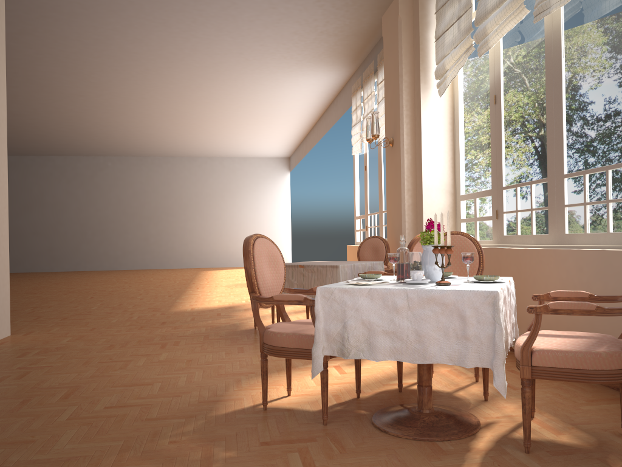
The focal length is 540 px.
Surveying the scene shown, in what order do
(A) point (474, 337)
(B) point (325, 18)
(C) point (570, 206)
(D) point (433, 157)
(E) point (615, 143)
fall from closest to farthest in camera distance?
(A) point (474, 337) < (E) point (615, 143) < (C) point (570, 206) < (D) point (433, 157) < (B) point (325, 18)

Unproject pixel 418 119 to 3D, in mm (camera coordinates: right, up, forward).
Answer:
(1103, 1239, 5542)

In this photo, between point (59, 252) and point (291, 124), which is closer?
point (291, 124)

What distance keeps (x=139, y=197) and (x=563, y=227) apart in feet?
56.7

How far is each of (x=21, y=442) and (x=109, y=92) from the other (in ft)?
32.4

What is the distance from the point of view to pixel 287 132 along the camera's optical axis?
1534 cm

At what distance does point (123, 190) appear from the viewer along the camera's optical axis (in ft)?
62.3

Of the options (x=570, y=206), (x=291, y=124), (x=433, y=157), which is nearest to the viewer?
(x=570, y=206)

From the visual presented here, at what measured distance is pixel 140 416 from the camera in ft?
9.10

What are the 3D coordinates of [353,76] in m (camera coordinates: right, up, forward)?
(0.80, 3.06, 10.06)

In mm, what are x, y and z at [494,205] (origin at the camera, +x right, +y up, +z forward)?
(1607, 304, 4712)

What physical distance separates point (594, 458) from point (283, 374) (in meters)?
1.95

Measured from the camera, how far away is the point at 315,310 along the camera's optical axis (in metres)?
2.41

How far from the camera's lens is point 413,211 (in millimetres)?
5632

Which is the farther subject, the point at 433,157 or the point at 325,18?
the point at 325,18

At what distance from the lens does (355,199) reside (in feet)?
31.8

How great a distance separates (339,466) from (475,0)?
450 centimetres

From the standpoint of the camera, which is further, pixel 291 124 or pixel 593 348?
pixel 291 124

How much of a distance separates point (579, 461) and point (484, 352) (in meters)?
0.57

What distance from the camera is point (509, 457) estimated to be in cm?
216

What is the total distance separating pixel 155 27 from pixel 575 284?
22.1 ft

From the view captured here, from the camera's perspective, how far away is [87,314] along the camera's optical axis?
22.6 feet

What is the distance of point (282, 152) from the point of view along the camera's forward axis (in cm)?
1876
